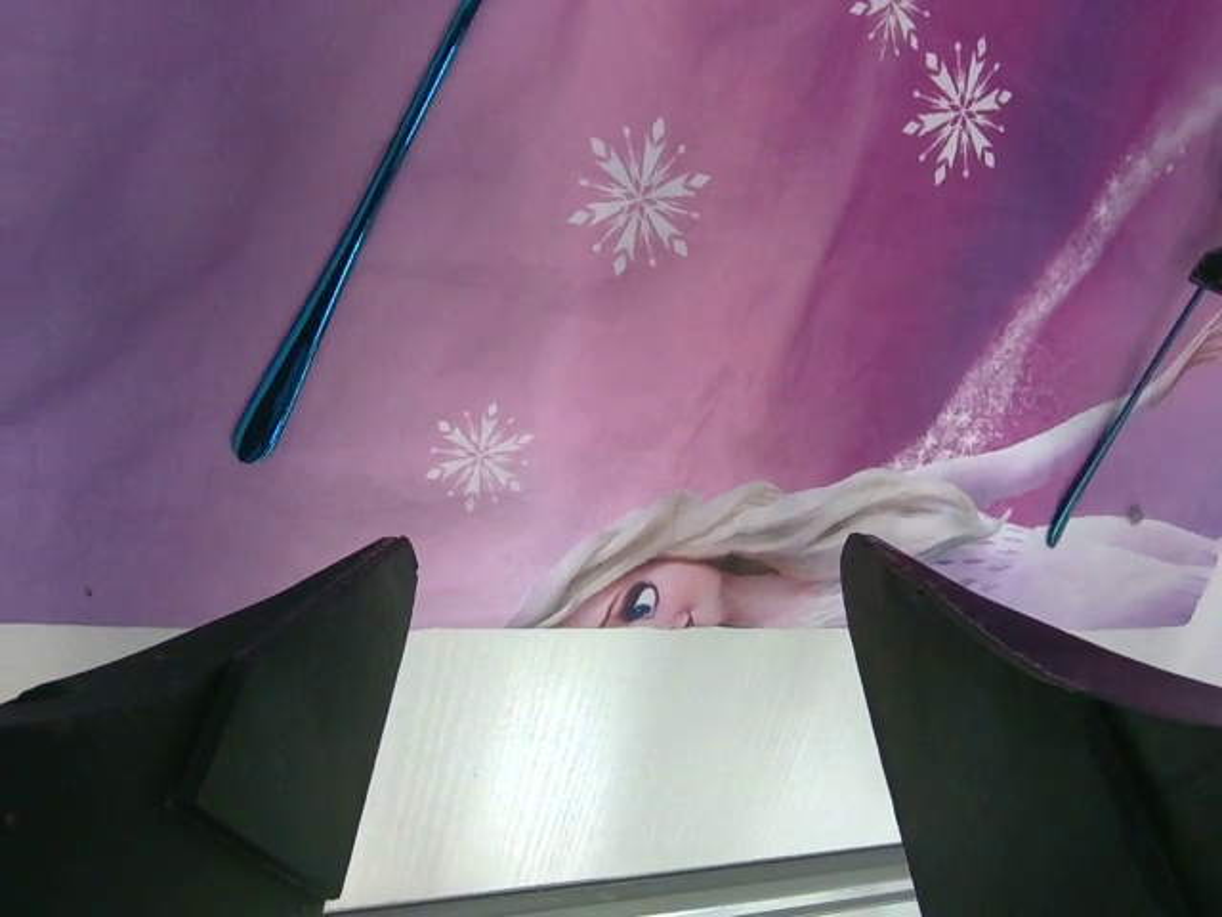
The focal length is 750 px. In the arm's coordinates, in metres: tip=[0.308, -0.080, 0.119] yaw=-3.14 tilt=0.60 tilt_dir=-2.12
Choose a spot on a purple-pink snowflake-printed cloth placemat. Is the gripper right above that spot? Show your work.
Purple-pink snowflake-printed cloth placemat: pixel (707, 247)
Where the gripper would land: (522, 410)
Offset right in the image ~ 0.060 m
Offset up in the image ~ 0.049 m
Image right, in the arm's axes = (cos(yaw), sin(yaw)) = (cos(-3.14), sin(-3.14)) = (-1.000, -0.002)
Image up, in the arm's axes = (-sin(yaw), cos(yaw)) = (0.002, -1.000)
Move = offset right * image right + offset up * image up = 0.060 * (-1.000, -0.002) + 0.049 * (0.002, -1.000) = (-0.060, -0.049) m
Target = tip + move = (0.308, -0.080) + (-0.060, -0.049) = (0.248, -0.129) m
Distance to move = sqrt((-0.060)**2 + (-0.049)**2) = 0.077 m
Lined up (within 0.02 m)? 0.077 >= 0.02, so no
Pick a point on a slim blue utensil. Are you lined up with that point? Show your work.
Slim blue utensil: pixel (264, 419)
Where the gripper would land: (522, 410)
Offset right in the image ~ -0.076 m
Offset up in the image ~ 0.005 m
Image right, in the arm's axes = (cos(yaw), sin(yaw)) = (cos(-3.14), sin(-3.14)) = (-1.000, -0.002)
Image up, in the arm's axes = (-sin(yaw), cos(yaw)) = (0.002, -1.000)
Move = offset right * image right + offset up * image up = -0.076 * (-1.000, -0.002) + 0.005 * (0.002, -1.000) = (0.076, -0.005) m
Target = tip + move = (0.308, -0.080) + (0.076, -0.005) = (0.384, -0.085) m
Distance to move = sqrt(0.076**2 + (-0.005)**2) = 0.076 m
Lined up (within 0.02 m)? 0.076 >= 0.02, so no
